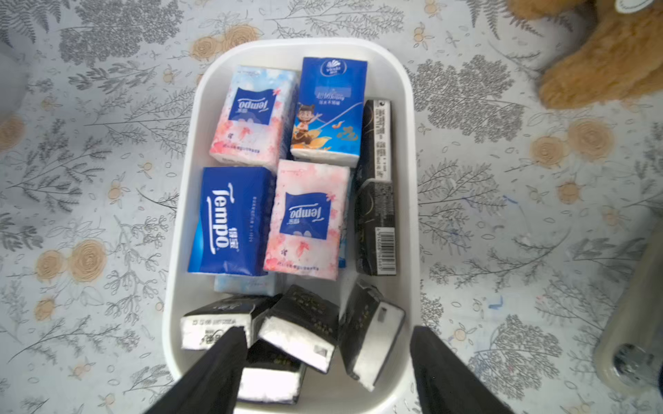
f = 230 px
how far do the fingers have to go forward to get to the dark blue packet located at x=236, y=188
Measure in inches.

3.5 inches

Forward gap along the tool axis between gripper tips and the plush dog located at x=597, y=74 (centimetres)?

15.4 centimetres

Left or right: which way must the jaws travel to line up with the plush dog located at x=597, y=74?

Right

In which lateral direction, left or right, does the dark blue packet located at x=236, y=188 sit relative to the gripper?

Left

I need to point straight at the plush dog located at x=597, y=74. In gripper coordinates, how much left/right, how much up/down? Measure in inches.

8.6 inches right, then 3.7 inches up

